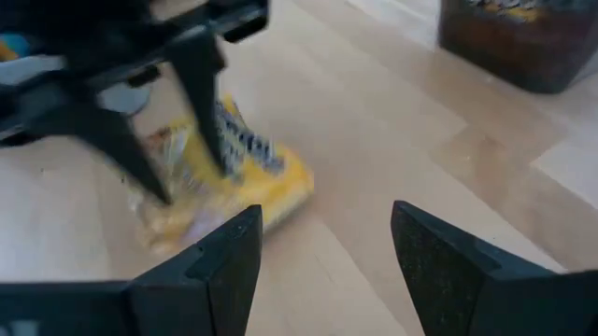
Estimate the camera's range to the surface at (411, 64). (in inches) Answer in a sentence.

In this image, the depth of the surface at (411, 64) is roughly 11.6 inches.

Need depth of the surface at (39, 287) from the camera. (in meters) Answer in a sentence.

The camera sees the surface at (39, 287) at a depth of 0.036 meters.

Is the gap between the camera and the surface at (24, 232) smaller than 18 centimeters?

Nope.

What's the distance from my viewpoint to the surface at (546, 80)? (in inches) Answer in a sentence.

In camera coordinates, the surface at (546, 80) has a depth of 9.3 inches.

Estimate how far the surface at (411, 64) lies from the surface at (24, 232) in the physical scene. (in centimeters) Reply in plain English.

Straight-line distance, the surface at (24, 232) to the surface at (411, 64): 36.4 centimeters.

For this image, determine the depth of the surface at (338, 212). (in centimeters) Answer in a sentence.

The surface at (338, 212) has a depth from the camera of 21.1 centimeters.

